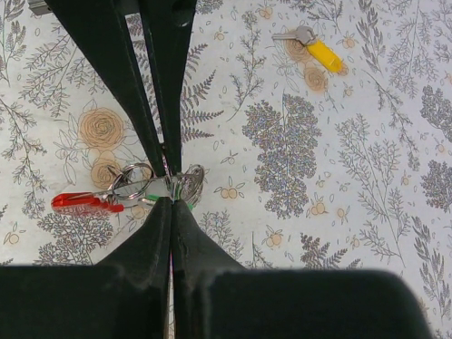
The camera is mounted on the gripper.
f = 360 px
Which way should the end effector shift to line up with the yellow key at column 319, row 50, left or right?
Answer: Right
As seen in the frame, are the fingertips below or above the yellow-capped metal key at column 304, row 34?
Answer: Below
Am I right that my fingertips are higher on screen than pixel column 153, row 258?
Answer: Yes
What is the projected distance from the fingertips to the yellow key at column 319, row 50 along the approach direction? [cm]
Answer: Around 26.5 centimeters
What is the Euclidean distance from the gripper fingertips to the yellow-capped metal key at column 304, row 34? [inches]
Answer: Around 12.8 inches
